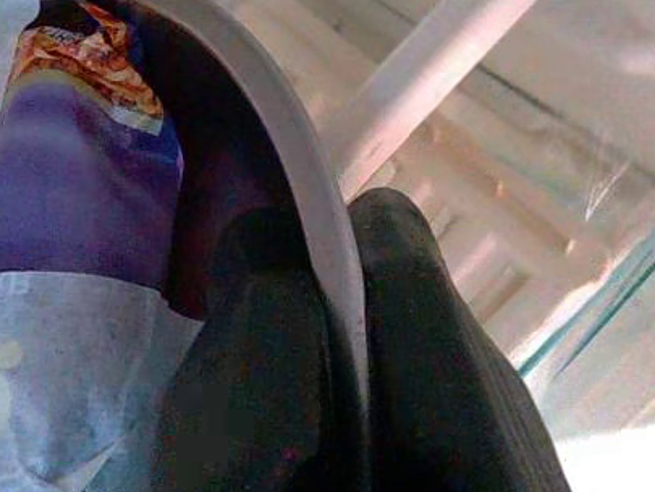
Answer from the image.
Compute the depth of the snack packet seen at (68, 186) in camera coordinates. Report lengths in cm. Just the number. 9.6
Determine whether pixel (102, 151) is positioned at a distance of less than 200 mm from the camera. Yes
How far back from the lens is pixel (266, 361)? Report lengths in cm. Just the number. 6.3
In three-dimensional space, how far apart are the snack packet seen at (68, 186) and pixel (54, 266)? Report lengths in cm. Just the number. 1.3
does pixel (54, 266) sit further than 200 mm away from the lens No
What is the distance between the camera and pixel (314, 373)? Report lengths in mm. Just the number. 61
